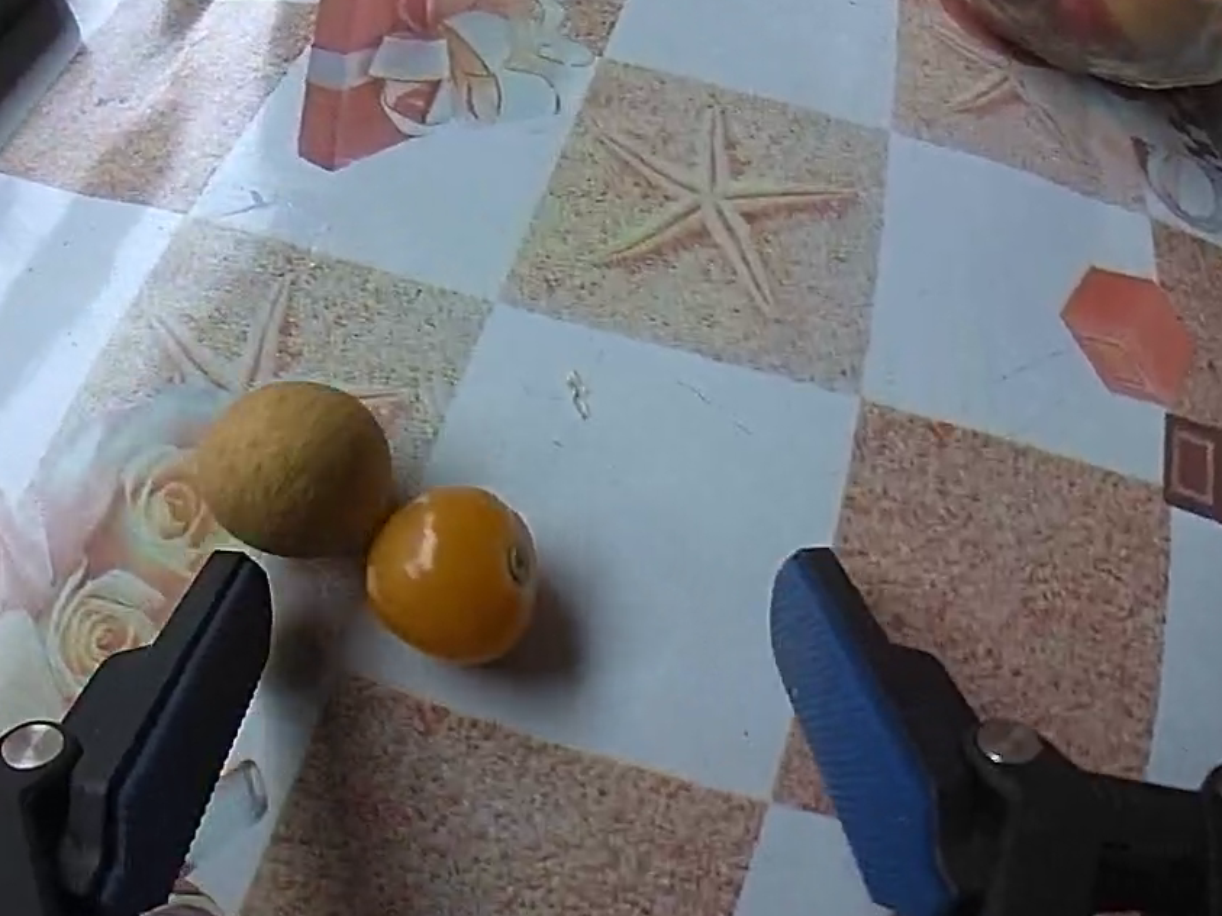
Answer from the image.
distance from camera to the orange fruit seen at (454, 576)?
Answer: 107 millimeters.
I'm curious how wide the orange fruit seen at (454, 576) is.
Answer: 23 millimeters.
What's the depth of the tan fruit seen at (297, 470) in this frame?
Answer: 113 millimeters.
